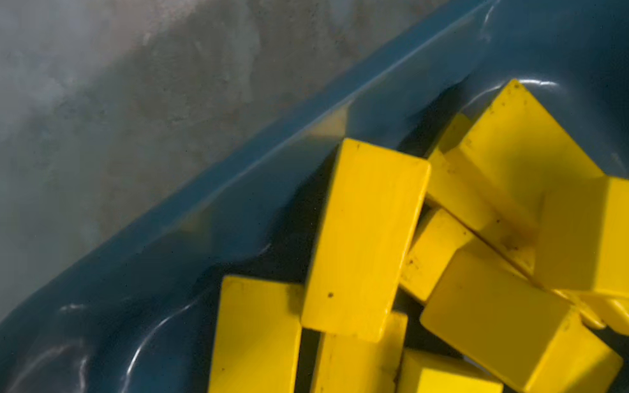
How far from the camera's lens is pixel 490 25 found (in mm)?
129

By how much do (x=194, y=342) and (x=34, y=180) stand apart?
8.0 centimetres

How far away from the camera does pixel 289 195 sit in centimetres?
14.6

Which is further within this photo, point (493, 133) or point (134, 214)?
point (134, 214)

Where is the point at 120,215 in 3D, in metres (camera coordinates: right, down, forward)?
(-0.071, 0.008, 0.164)

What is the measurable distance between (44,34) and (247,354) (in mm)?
131

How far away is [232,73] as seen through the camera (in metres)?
0.17

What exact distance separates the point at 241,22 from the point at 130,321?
0.11 m

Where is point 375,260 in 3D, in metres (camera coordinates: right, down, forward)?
(0.020, 0.020, 0.136)

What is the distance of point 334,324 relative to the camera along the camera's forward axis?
13.6 cm

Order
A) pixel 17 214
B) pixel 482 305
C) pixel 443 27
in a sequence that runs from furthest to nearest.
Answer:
1. pixel 17 214
2. pixel 482 305
3. pixel 443 27

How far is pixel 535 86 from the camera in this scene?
17.1 cm

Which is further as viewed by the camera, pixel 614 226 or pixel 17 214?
pixel 17 214

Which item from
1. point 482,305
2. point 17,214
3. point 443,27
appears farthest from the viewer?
point 17,214

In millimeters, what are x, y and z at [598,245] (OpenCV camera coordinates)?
(79, 13, 115)

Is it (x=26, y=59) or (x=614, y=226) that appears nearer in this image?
(x=614, y=226)

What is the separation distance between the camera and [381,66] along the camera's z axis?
0.362 feet

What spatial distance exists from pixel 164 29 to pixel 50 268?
93mm

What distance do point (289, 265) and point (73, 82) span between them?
10.0 centimetres

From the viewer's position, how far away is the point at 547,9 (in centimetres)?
14.0

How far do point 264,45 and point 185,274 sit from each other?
0.09 meters

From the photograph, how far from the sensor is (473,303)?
14.0 cm

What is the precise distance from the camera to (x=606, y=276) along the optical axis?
0.11 meters
